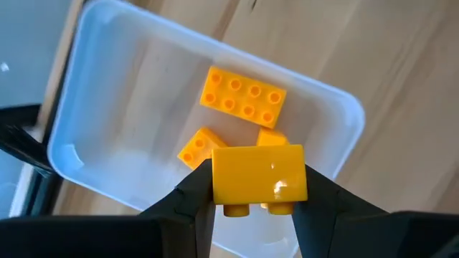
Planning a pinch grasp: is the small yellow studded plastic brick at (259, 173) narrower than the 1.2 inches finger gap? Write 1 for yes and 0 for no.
1

